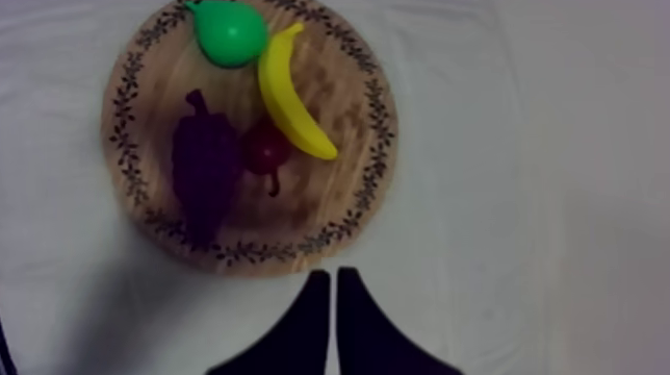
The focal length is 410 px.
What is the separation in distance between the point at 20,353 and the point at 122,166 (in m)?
0.22

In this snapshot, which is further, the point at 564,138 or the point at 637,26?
the point at 564,138

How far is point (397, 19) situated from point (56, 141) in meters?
0.41

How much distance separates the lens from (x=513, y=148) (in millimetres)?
518

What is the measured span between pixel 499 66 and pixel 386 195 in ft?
0.87

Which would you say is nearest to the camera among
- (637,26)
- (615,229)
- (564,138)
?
(637,26)

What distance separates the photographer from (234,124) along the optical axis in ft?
1.25

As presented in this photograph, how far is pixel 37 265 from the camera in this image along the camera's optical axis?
0.30 m

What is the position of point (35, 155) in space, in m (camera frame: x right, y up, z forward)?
(-0.284, 0.030, 0.306)

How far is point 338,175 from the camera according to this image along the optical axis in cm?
41.5

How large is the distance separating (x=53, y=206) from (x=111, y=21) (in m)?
0.19

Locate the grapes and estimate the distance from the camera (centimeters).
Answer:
(206, 161), 32.6 centimeters

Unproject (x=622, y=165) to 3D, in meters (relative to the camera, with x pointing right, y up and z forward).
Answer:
(0.368, 0.029, 0.423)

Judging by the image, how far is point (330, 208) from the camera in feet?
1.33

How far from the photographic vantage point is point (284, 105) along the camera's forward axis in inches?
14.53

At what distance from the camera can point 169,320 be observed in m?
0.35

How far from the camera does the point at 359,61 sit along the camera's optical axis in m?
0.43

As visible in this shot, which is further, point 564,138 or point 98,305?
point 564,138
